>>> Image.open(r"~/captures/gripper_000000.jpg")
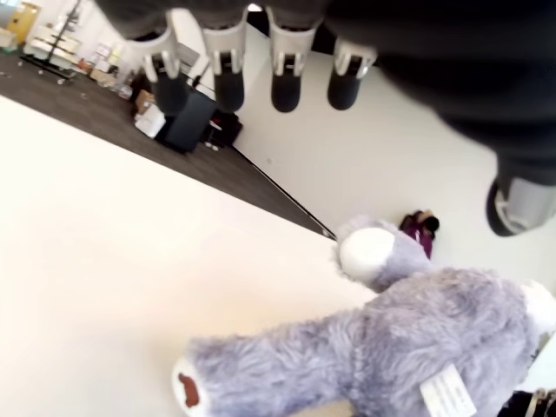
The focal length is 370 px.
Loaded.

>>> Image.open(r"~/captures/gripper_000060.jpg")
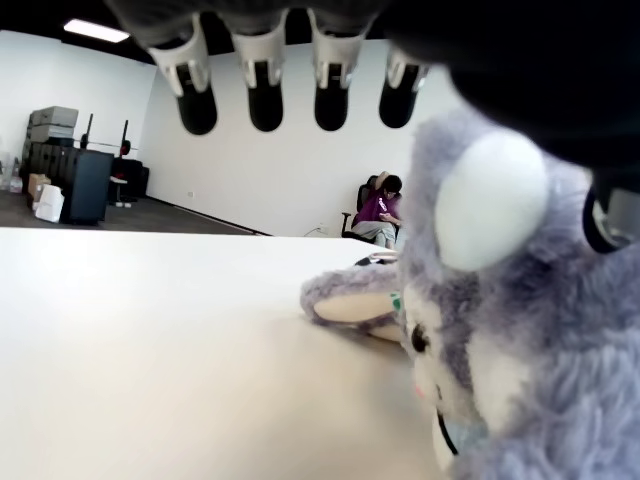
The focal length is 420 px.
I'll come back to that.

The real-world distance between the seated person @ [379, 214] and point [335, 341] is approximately 11.3 feet.
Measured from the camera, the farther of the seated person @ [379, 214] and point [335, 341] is the seated person @ [379, 214].
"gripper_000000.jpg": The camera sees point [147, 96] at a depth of 14.1 feet.
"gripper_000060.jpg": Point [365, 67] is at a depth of 14.0 feet.
